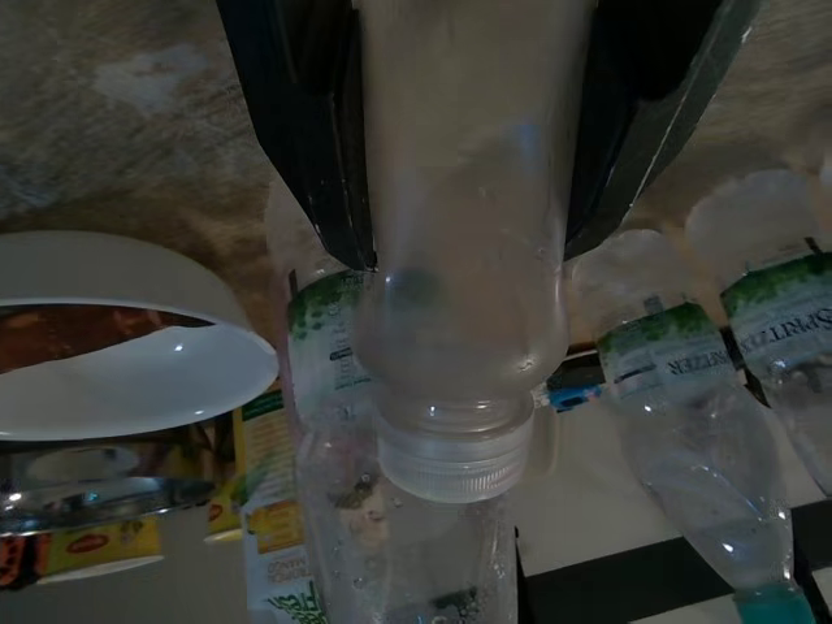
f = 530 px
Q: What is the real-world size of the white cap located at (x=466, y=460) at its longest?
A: I'd guess 1.1 in.
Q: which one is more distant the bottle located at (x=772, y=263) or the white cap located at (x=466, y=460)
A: The more distant is the bottle.
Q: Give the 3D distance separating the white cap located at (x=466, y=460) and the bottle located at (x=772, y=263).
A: It comes to 9.2 in.
